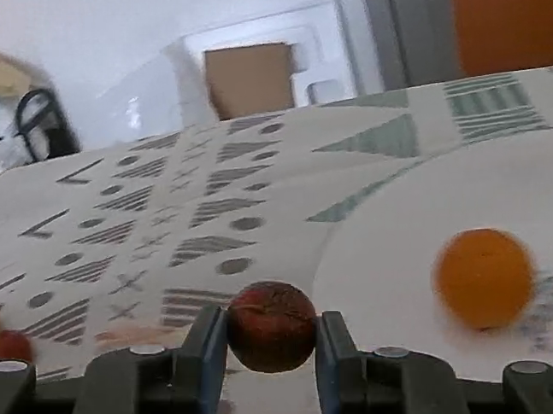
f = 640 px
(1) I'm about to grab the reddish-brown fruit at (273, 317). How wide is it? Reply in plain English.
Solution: The reddish-brown fruit at (273, 317) measures 1.7 centimeters across.
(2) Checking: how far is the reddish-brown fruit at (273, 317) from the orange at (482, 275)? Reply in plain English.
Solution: Going straight from the reddish-brown fruit at (273, 317) to the orange at (482, 275) covers 14.5 centimeters.
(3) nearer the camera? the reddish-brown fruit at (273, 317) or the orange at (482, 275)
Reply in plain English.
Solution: For the reddish-brown fruit at (273, 317) versus the orange at (482, 275), closer to the camera is the reddish-brown fruit.
